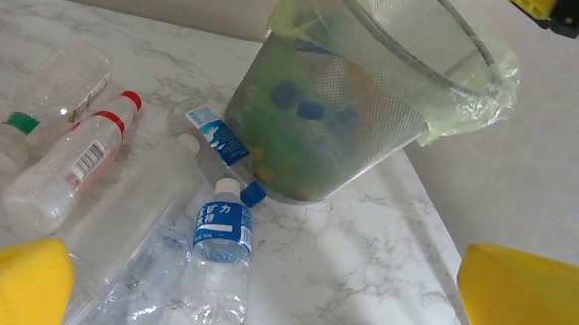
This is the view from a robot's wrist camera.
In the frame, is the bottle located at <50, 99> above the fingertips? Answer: Yes.
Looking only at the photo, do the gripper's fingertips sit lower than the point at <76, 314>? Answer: No.
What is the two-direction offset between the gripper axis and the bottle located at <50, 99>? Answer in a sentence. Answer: The sideways and vertical offset from the gripper's axis to the bottle located at <50, 99> is 224 millimeters to the left and 85 millimeters down.
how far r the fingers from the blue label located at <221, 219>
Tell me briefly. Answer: Looks like 326 millimeters.
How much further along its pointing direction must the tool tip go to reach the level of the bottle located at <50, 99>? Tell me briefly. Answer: 294 millimeters from the fingertips.
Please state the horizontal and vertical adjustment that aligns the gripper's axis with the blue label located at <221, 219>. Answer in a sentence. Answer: You'd move 48 millimeters to the left and 204 millimeters down.
